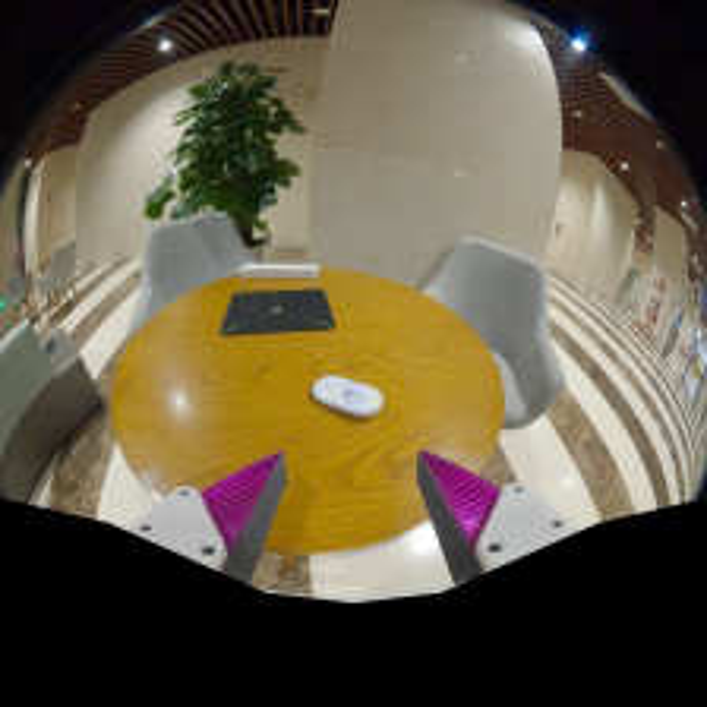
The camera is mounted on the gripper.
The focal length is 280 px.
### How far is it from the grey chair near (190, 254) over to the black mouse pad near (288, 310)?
Approx. 91.0cm.

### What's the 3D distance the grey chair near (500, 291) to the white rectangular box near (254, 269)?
Approx. 105.1cm.

